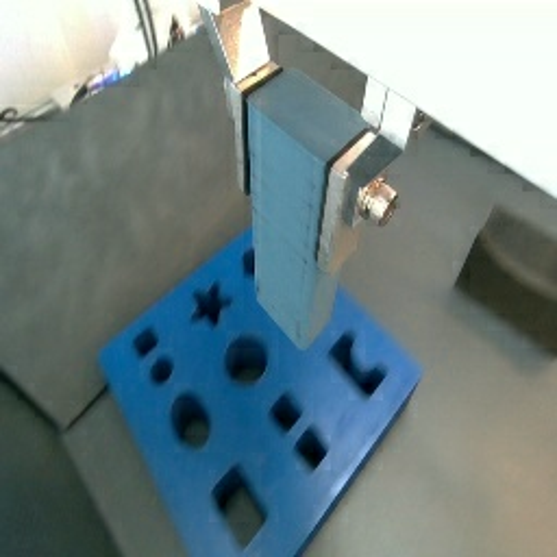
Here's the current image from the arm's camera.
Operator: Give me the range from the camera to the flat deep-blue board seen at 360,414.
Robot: 30.2 centimeters.
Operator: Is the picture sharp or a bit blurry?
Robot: A bit blurry
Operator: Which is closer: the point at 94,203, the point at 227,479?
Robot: The point at 227,479.
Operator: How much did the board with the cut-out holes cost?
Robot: The photo doesn't show a price, so I can't tell what it cost.
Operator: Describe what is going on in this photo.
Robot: A gripper with metal fingers is holding a long blue-grey block above a blue board. The board has holes cut in several shapes, including a star, circles and rectangles, and it rests on a dark grey surface. A dark block sits off to the right, and some cables and clutter are visible at the top left.
